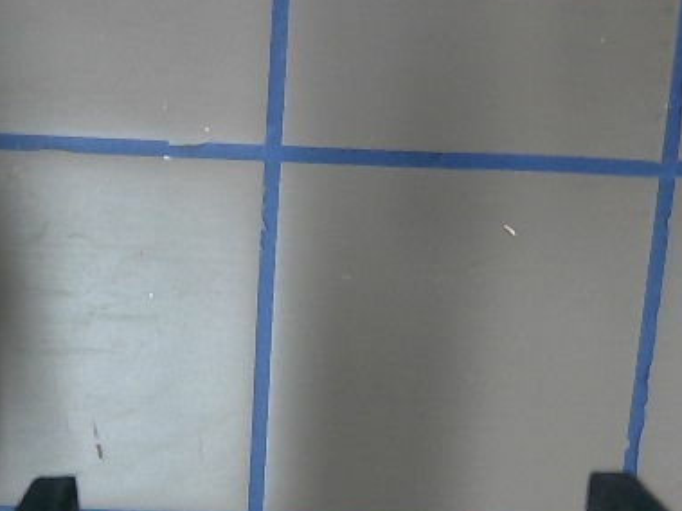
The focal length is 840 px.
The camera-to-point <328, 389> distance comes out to 52.7 cm.
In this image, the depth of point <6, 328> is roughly 50.5 cm.
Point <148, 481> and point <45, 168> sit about 20.6 cm from each other.
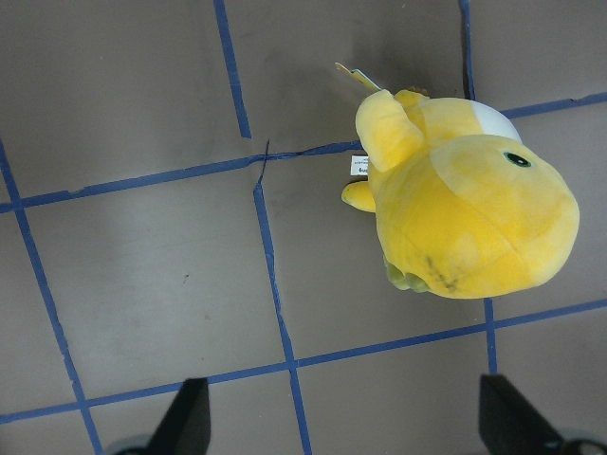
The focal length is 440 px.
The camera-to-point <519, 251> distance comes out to 25.7 cm.
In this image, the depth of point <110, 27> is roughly 41.9 cm.
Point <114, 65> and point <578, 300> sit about 56.5 cm from each other.
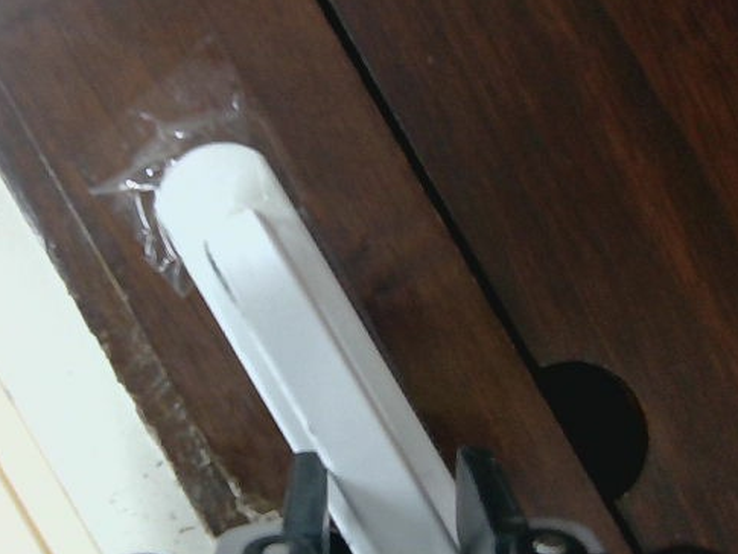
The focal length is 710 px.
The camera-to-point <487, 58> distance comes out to 18.8 cm.
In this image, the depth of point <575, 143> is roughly 18.8 cm.
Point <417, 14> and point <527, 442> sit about 11.4 cm from each other.
